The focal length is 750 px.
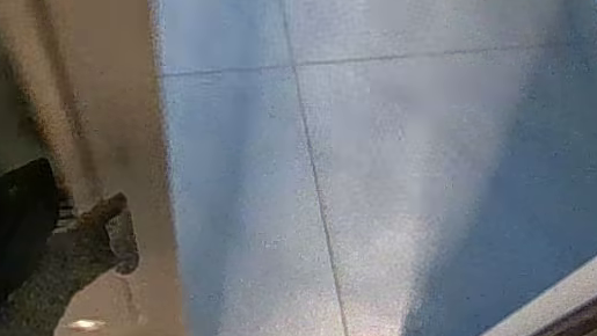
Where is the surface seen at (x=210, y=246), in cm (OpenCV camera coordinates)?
(-14.9, 13.3, 125.8)

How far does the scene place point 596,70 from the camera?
1497 millimetres

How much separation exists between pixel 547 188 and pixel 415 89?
309 mm

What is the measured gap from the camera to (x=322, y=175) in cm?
133.5

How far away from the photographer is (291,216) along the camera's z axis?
129.9 cm

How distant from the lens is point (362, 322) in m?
1.243

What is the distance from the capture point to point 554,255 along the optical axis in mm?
1339

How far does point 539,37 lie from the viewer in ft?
4.949

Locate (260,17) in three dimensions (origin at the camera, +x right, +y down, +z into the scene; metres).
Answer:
(-0.074, -0.288, 1.443)

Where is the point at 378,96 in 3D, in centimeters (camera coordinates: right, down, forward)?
(15.1, -13.4, 141.1)

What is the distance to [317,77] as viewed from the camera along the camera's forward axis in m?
1.409

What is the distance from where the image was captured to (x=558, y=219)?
4.478 feet

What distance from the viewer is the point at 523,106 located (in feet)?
4.743
